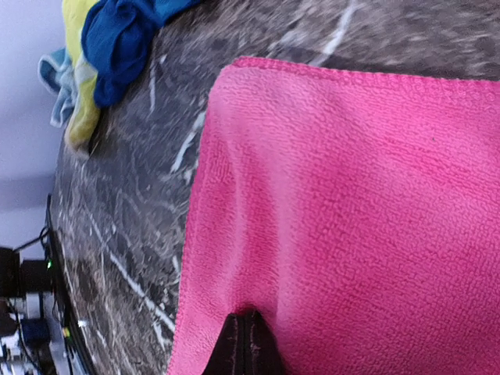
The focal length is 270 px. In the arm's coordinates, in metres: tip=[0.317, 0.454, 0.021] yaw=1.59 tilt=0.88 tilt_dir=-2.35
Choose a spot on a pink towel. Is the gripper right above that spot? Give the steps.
Pink towel: pixel (344, 214)
Going straight down, the gripper lands at: (247, 322)
Offset right in the picture ≈ 0.040 m
Offset up in the picture ≈ 0.040 m
Picture right, in the arm's axes = (cos(yaw), sin(yaw)) = (cos(1.59), sin(1.59)) = (-0.019, 1.000)
Picture up, in the arm's axes = (-sin(yaw), cos(yaw)) = (-1.000, -0.019)
Move = offset right × picture right + offset up × picture up = 0.040 × (-0.019, 1.000) + 0.040 × (-1.000, -0.019) = (-0.041, 0.039) m
Goal = tip + move = (0.317, 0.454) + (-0.041, 0.039) = (0.276, 0.493) m
Distance to move = √((-0.041)² + 0.039²) = 0.057 m
Lined up (within 0.02 m)? 0.057 ≥ 0.02, so no
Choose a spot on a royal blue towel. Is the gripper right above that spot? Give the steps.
Royal blue towel: pixel (120, 27)
Going straight down, the gripper lands at: (247, 322)
Offset right in the picture ≈ -0.113 m
Offset up in the picture ≈ 0.194 m
Picture right, in the arm's axes = (cos(yaw), sin(yaw)) = (cos(1.59), sin(1.59)) = (-0.019, 1.000)
Picture up, in the arm's axes = (-sin(yaw), cos(yaw)) = (-1.000, -0.019)
Move = offset right × picture right + offset up × picture up = -0.113 × (-0.019, 1.000) + 0.194 × (-1.000, -0.019) = (-0.192, -0.117) m
Goal = tip + move = (0.317, 0.454) + (-0.192, -0.117) = (0.125, 0.337) m
Distance to move = √((-0.192)² + (-0.117)²) = 0.225 m
Lined up (within 0.02 m)? 0.225 ≥ 0.02, so no
